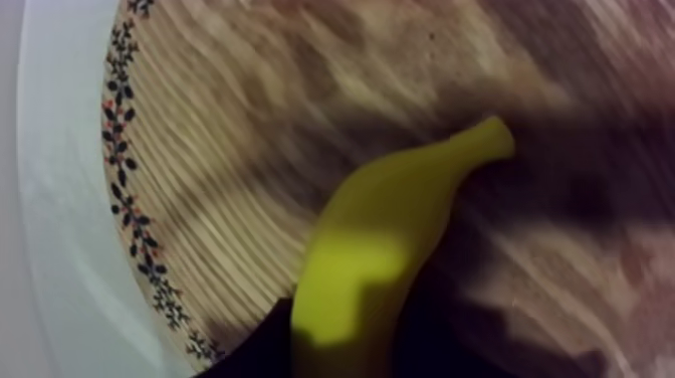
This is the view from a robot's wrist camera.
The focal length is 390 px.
camera to the spot at (550, 81) distance pls

around 107 millimeters

How far off is the spot at (463, 21) from the spot at (550, 81)?

around 34 millimeters

How much distance separates the camera from the spot at (179, 327)?

around 201 millimeters

Would the spot at (108, 311) be farther from the viewpoint than the spot at (343, 18)? Write 1 for yes and 0 for no.

1

Which of the two, the spot at (29, 123) or the spot at (609, 36), is further from the camera?

the spot at (29, 123)

So how far away from us is the spot at (463, 21) in this picture?

around 113 millimeters

